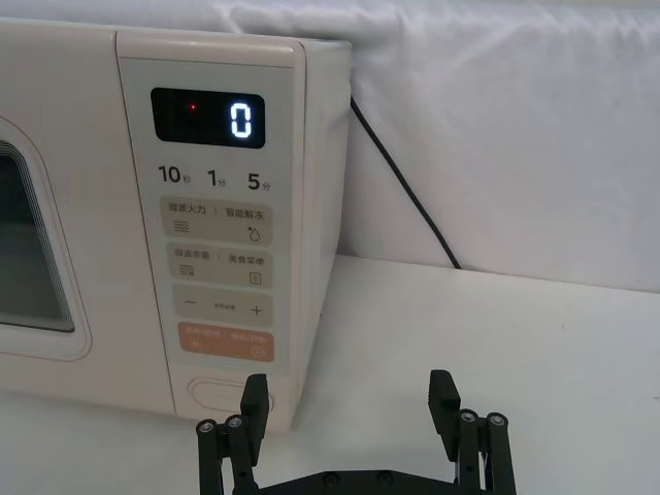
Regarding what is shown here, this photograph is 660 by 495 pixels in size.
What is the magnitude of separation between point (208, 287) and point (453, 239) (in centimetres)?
36.1

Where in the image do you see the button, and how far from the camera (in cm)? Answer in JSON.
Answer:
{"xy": [217, 394], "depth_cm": 26.5}

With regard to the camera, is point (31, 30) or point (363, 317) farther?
point (363, 317)

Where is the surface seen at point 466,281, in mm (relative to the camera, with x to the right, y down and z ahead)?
(170, 38, 502)

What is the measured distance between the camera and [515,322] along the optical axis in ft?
1.419

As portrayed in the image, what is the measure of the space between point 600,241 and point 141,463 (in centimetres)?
51.5

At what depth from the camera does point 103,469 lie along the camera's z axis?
0.863 feet

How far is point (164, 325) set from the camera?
0.244 meters

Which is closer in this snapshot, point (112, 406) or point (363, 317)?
point (112, 406)

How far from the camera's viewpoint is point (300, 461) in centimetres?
27.8

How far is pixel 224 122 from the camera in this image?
0.601 ft

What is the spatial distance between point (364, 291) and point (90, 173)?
1.052 ft

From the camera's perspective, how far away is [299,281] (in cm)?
22.5

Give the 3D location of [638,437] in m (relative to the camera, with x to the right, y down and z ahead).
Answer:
(0.240, 0.145, 0.312)

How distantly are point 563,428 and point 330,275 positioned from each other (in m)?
0.276

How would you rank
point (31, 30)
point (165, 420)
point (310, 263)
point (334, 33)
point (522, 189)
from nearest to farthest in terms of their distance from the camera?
1. point (31, 30)
2. point (310, 263)
3. point (165, 420)
4. point (334, 33)
5. point (522, 189)

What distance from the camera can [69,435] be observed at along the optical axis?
283mm

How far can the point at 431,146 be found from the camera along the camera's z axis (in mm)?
457
